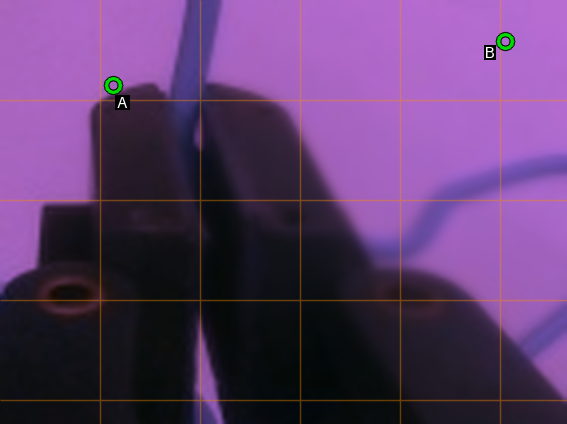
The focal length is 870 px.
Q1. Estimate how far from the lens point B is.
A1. 26.3 cm

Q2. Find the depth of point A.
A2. 23.6 cm

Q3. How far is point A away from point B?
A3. 11.4 cm

